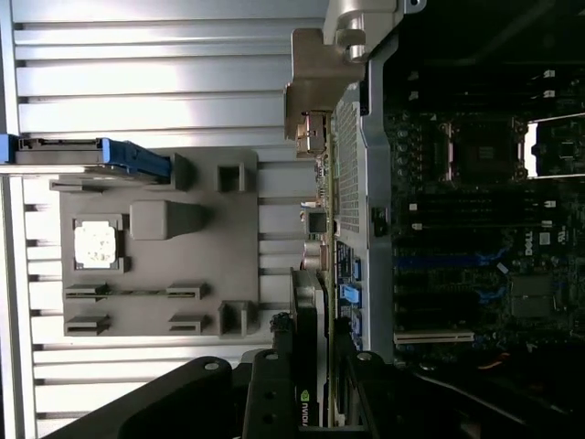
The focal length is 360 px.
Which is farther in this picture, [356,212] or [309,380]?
[356,212]

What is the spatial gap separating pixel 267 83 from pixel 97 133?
7.80 inches

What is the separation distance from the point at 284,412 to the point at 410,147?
1.164 ft

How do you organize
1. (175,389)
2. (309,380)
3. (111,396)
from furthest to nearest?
(111,396)
(309,380)
(175,389)

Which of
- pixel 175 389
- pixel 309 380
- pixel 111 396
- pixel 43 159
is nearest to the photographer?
pixel 175 389

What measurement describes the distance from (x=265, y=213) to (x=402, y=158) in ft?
0.523

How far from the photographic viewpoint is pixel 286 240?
1.332 feet

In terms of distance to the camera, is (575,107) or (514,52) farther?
(575,107)

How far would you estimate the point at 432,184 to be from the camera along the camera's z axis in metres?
0.388

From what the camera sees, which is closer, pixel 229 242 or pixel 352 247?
pixel 352 247

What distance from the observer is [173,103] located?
0.399 meters

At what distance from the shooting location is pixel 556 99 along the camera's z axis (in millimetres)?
386

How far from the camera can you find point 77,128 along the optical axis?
399mm

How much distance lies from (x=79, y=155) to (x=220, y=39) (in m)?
0.226

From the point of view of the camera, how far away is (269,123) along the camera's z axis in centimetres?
40.0

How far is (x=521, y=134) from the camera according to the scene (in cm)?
38.2

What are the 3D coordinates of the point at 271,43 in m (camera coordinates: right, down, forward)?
(-0.022, -0.200, 0.396)

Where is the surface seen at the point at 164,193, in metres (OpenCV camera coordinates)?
(-0.140, -0.034, 0.397)

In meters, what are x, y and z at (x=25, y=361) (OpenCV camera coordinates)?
(-0.307, 0.159, 0.410)

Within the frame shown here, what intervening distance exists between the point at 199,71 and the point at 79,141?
192 mm

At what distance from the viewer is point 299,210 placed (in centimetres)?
40.5

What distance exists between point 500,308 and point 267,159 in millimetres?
307

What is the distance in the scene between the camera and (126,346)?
410mm
